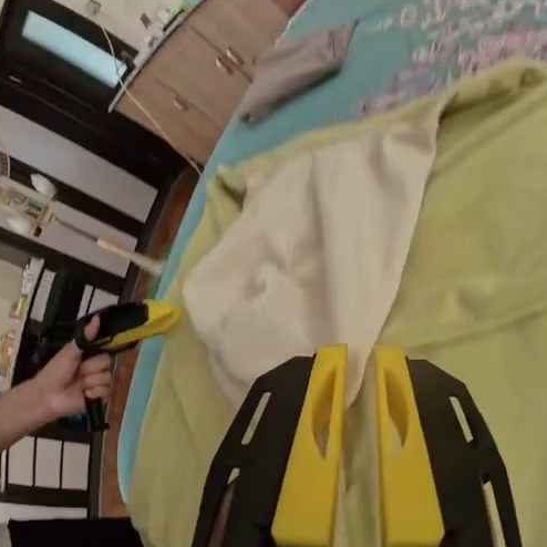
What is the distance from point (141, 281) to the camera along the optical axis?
2407 mm

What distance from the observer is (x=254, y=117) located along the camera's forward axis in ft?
1.981

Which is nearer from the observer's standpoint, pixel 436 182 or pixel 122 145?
pixel 436 182

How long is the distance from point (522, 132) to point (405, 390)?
247 mm

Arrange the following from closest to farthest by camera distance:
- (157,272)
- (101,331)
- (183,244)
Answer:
(101,331) → (183,244) → (157,272)

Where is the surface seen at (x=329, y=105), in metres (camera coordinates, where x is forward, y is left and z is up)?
(0.458, -0.073, 0.266)

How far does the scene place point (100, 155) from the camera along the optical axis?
242.7cm

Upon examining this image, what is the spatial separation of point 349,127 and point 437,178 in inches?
7.23

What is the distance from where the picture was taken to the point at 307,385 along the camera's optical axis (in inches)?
3.58

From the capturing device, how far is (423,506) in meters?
0.048

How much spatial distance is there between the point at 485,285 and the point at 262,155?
1.287ft

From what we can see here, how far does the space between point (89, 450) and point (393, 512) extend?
8.813 feet

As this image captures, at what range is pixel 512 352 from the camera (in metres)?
0.144

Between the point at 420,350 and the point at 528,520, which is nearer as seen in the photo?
the point at 528,520

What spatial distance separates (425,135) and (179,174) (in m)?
2.930

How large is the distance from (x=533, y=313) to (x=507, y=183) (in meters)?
0.108

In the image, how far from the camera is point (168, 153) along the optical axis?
8.853 ft

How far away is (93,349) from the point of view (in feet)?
1.125

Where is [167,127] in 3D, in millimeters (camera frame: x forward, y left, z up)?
(1715, 627, 846)

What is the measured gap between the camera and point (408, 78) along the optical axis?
0.362 metres

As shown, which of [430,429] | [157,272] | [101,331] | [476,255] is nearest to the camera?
[430,429]

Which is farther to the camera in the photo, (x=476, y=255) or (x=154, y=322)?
(x=154, y=322)

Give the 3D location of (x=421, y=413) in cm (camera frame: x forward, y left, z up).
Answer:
(7.2, -4.0, -3.8)
